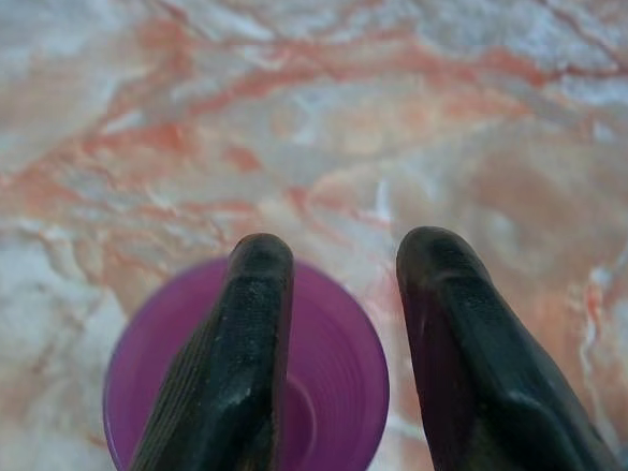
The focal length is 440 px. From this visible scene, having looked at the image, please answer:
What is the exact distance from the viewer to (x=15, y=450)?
0.17 metres

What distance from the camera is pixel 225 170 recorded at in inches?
10.59

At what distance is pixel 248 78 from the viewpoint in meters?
0.32

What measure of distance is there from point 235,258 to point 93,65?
29.4cm

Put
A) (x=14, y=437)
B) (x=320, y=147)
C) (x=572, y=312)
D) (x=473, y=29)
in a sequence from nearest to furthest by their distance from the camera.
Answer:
(x=14, y=437)
(x=572, y=312)
(x=320, y=147)
(x=473, y=29)

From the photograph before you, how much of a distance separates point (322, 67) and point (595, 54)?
268 mm

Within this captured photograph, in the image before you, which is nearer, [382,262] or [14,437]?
[14,437]

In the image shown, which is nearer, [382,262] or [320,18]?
[382,262]

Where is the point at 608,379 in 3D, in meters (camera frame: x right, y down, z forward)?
(0.148, 0.072, 0.216)

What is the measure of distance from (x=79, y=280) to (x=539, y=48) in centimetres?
42.1

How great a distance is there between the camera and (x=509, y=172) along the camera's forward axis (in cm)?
29.5

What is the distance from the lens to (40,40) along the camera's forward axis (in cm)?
32.5

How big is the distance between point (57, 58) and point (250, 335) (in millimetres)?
340

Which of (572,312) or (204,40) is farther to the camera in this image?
(204,40)

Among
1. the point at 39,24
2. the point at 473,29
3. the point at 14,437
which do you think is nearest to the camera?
the point at 14,437

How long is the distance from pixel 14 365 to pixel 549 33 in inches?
19.44

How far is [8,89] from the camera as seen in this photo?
0.953ft

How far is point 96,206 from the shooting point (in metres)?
0.24

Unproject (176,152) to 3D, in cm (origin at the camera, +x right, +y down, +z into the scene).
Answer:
(-8.7, -5.2, 27.3)

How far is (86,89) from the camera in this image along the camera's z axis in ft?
0.98

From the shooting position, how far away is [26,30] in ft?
1.08

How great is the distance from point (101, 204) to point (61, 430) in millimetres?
119

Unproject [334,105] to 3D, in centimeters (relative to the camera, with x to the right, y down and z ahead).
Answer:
(1.5, -9.4, 31.6)
